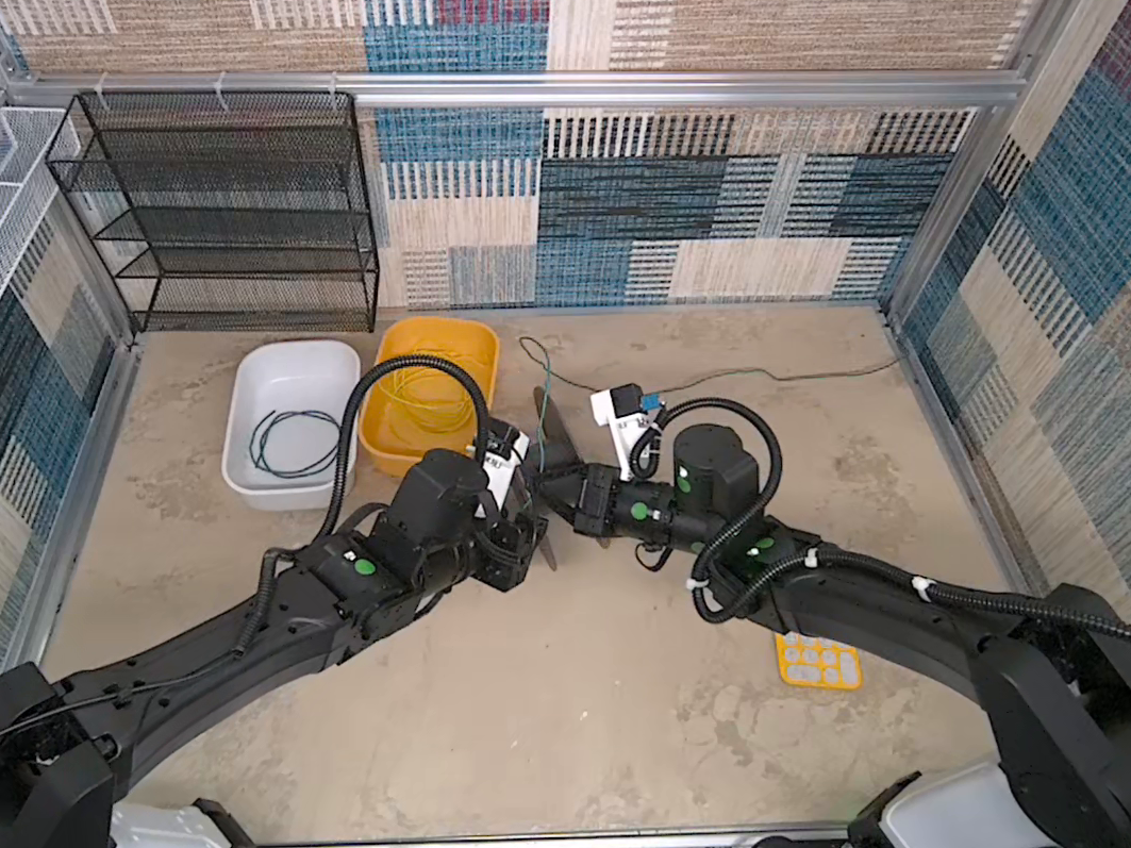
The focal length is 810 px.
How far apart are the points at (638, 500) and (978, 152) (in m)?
0.722
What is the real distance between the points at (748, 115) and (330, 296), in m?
0.652
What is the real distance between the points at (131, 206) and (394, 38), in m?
0.425
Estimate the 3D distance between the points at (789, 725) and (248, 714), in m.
0.572
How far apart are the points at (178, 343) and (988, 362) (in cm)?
114.2
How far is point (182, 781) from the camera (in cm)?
81.7
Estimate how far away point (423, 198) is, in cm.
112.6
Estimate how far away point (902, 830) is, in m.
0.631
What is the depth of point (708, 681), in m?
0.876
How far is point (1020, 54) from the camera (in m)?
0.960
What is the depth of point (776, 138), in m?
1.074
